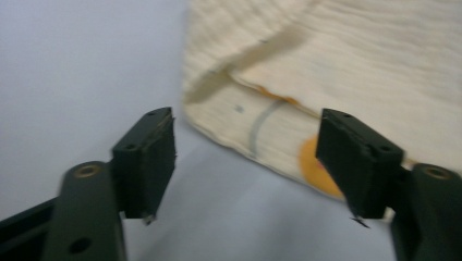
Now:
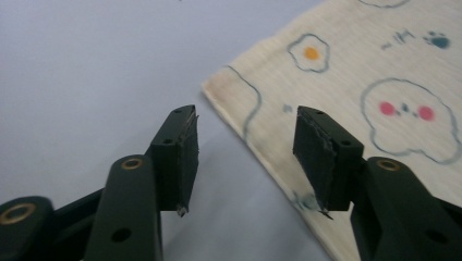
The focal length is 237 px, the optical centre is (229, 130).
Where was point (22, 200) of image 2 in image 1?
on the gripper
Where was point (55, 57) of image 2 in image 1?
[26, 11]
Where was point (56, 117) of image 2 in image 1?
[28, 65]
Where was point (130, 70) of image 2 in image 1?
[98, 27]
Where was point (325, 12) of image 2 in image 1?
out of view
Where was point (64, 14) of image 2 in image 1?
out of view
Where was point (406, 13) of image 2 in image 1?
out of view
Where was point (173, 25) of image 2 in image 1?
out of view
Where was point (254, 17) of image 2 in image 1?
out of view
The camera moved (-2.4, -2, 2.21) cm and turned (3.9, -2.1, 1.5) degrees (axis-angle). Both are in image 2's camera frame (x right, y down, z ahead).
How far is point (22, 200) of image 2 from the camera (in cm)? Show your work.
Match in image 1: it moves with the camera, so can't triangulate
Estimated depth ≈ 5.8 cm
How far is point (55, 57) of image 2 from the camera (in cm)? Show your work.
Match in image 1: (26, 11)
Lens distortion: small
Corrected for the turn = (26, 11) rotated by (-3.9, 2.1, -1.5) degrees = (44, 39)
Shift in y = 39 - 57 = -18 px
Pixels from centre = 39 - 130 = -91 px
Depth = (focal length * move down - pixels from centre * move ahead) / shift = (237 * (-2) - (-91) * 2.21) / (-18) = (-474 - (-201.11)) / (-18) = -272.89 / (-18) = 15.2 cm
